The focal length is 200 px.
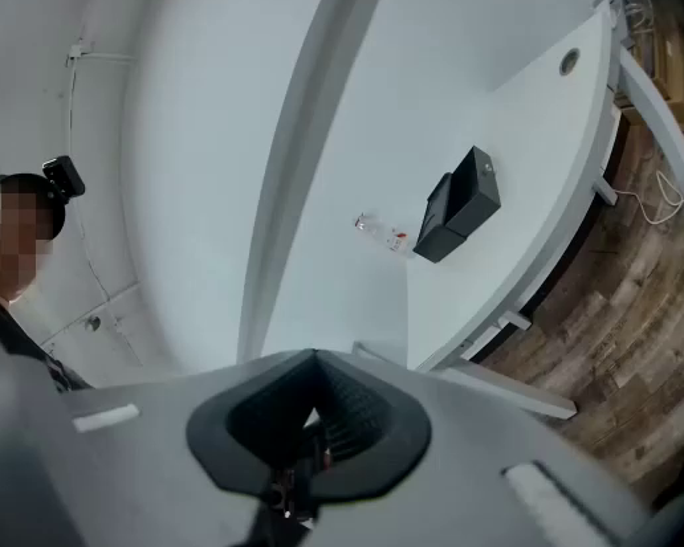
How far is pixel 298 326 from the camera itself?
1.28 metres

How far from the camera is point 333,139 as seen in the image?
2.387 ft

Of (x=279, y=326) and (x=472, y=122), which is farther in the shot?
(x=279, y=326)

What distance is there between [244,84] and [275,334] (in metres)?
1.50

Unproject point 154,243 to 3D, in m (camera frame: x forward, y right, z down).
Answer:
(1.210, -1.521, -0.221)

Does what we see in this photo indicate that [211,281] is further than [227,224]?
Yes

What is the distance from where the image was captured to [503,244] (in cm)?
30.3

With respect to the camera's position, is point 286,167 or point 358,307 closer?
point 286,167

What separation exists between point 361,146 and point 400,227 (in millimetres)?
374

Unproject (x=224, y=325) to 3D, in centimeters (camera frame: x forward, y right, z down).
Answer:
(131.3, -85.2, 39.9)

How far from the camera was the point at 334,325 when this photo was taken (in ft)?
3.89

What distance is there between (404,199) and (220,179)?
860 mm

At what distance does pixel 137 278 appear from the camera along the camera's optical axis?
5.323 feet

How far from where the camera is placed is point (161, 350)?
7.935 feet

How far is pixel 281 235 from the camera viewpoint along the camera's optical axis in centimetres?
100.1

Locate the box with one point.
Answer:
[457, 203]

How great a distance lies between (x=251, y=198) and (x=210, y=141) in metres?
0.39

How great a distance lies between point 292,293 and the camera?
1163 millimetres
